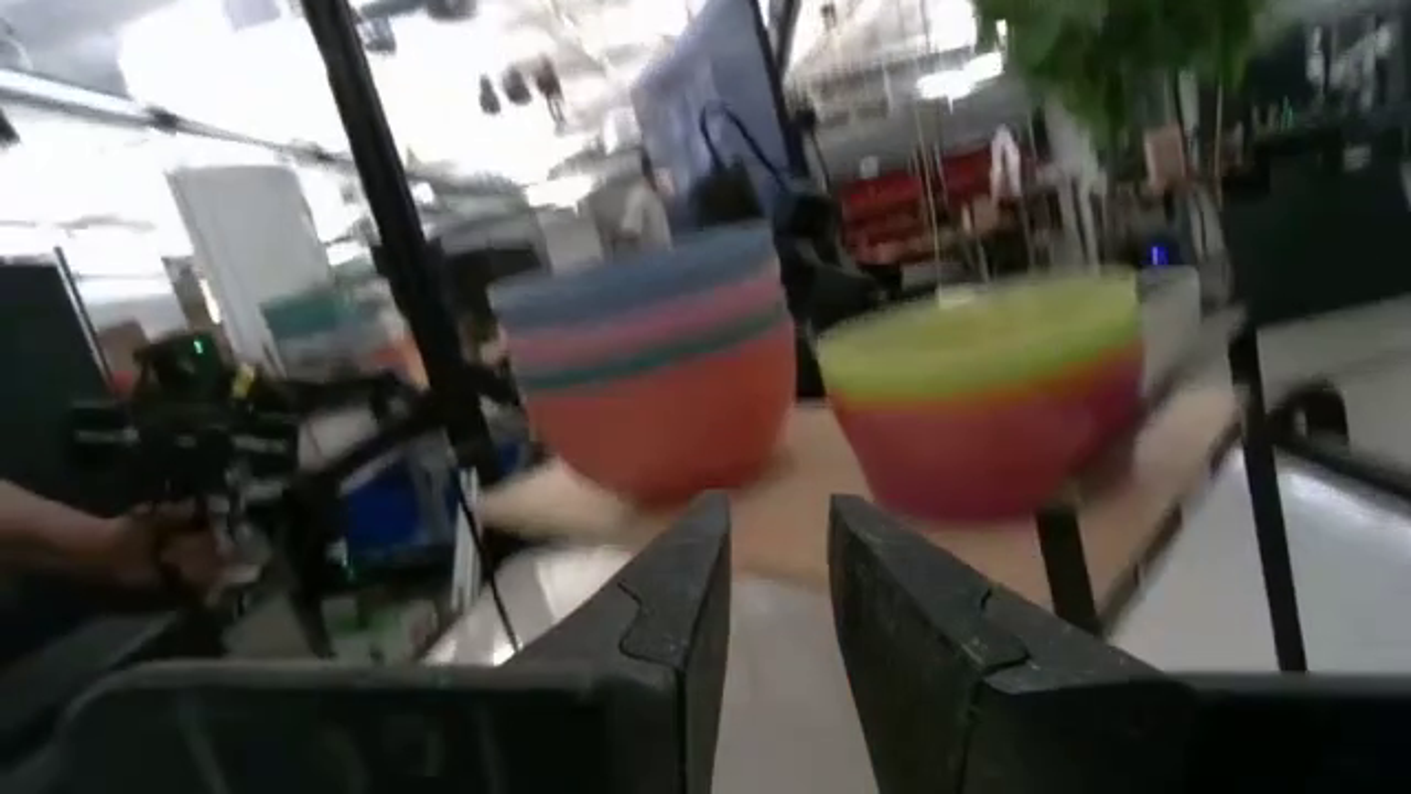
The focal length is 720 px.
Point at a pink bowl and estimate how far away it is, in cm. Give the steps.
Location: (966, 459)
Edge pixels: (862, 467), (1127, 422)
Apparent size = sqrt((1127 - 862)^2 + (467 - 422)^2) = 269 px
True size ≈ 9.2 cm
Distance = focal length * true size / apparent size = 720 * 9.2 / 269 = 24.6 cm
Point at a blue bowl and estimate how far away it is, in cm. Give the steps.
Location: (717, 256)
Edge pixels: (496, 315), (772, 247)
Apparent size = sqrt((772 - 496)^2 + (315 - 247)^2) = 284 px
True size ≈ 14.2 cm
Distance = focal length * true size / apparent size = 720 * 14.2 / 284 = 36.0 cm
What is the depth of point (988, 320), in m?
0.314
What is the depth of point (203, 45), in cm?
326.8
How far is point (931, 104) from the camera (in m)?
3.932
